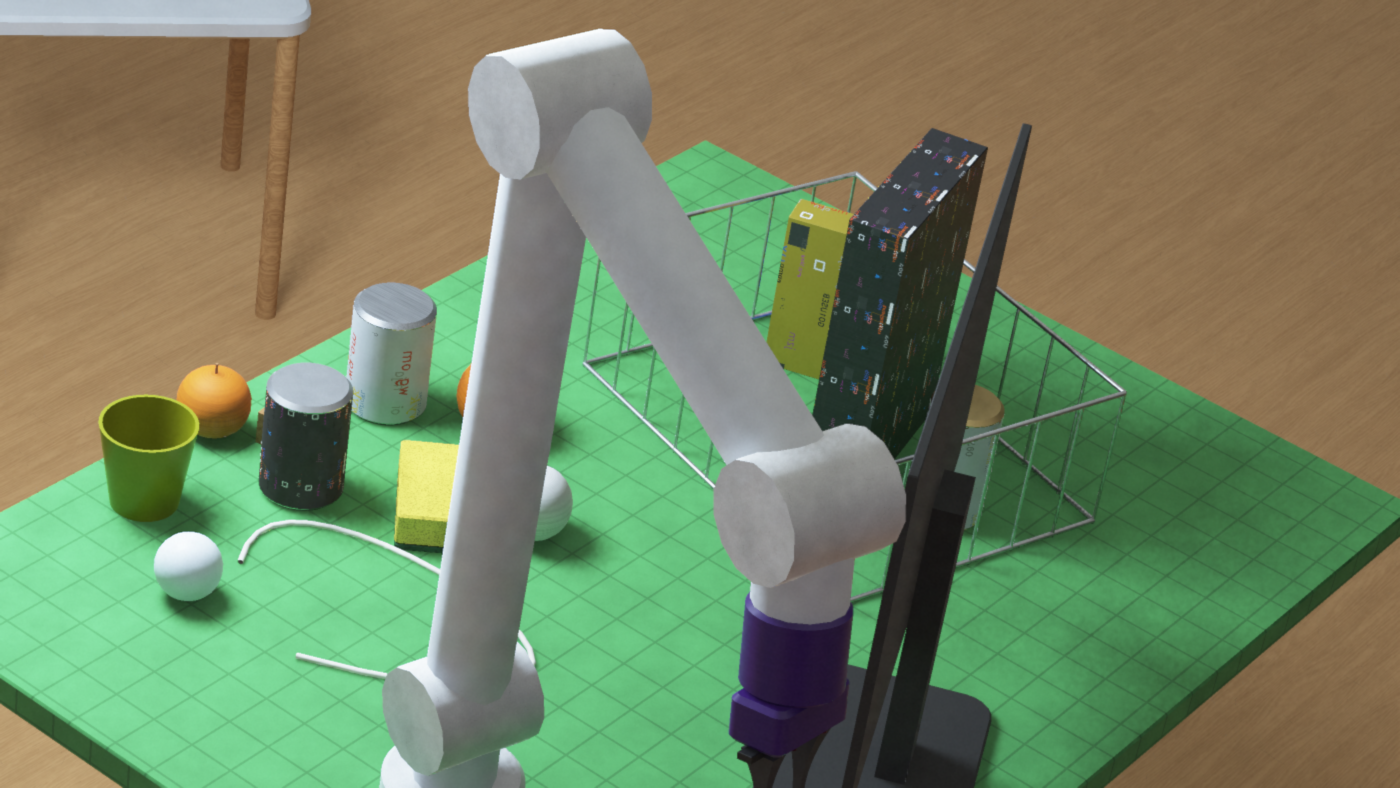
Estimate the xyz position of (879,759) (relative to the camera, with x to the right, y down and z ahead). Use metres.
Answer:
(0.144, 0.293, 2.839)

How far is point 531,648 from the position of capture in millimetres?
2934

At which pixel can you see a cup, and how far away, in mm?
[146,454], 2956 mm

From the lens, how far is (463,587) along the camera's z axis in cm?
260.2

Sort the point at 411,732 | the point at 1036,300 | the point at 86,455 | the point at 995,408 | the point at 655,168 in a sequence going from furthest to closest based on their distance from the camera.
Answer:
the point at 1036,300
the point at 86,455
the point at 995,408
the point at 411,732
the point at 655,168

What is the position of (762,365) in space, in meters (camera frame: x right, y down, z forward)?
(0.041, -0.019, 2.302)

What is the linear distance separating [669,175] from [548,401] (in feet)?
3.683

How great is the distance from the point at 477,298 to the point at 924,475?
980 mm

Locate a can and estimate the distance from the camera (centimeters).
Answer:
[391, 352], 312.8 centimeters

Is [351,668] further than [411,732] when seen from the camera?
Yes

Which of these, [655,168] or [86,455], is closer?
[655,168]

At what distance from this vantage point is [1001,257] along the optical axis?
9.415 ft

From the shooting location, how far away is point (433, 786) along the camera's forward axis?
2.715 metres

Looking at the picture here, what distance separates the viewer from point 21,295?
471.3cm

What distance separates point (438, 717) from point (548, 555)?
0.422m

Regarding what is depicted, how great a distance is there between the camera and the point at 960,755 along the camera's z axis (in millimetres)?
2888

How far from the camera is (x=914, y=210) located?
3045 mm

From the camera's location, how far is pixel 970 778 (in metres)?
2.865

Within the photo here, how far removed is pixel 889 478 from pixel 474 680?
1.621ft
